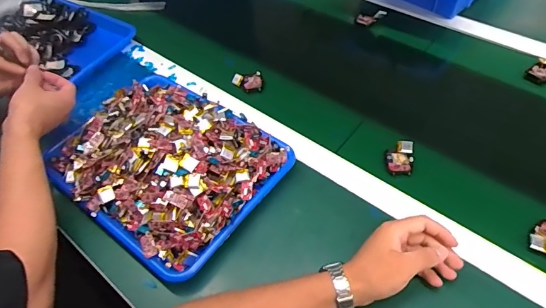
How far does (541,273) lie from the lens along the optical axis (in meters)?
0.481

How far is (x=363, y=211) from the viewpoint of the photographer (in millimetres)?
584

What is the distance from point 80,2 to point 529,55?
37.90 inches

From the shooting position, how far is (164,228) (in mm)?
494

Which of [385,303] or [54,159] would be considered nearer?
[385,303]

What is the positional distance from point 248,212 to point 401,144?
0.247 metres

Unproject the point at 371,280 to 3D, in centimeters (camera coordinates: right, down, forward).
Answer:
(10.3, 13.2, 41.6)

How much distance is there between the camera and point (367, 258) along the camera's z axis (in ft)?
1.410

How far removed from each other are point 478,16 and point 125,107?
2.427 feet

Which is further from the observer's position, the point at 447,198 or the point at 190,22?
the point at 190,22

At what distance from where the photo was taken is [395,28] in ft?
2.574

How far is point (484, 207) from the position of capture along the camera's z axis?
0.537 meters

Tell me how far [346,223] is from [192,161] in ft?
0.779

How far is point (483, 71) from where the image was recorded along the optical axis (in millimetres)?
721

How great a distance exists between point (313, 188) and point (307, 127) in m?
0.114

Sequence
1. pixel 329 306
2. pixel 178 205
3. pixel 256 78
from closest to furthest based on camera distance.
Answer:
pixel 329 306 < pixel 178 205 < pixel 256 78

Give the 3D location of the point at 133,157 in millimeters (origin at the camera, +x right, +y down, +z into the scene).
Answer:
(-193, 5, 553)

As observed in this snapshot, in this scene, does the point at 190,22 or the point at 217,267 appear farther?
the point at 190,22

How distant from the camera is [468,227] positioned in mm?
537

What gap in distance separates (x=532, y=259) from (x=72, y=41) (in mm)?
868

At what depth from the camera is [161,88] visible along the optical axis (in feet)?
2.091

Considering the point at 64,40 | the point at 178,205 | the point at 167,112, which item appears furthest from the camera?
the point at 64,40

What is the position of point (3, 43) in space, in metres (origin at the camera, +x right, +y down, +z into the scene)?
(-0.392, -0.160, 0.581)
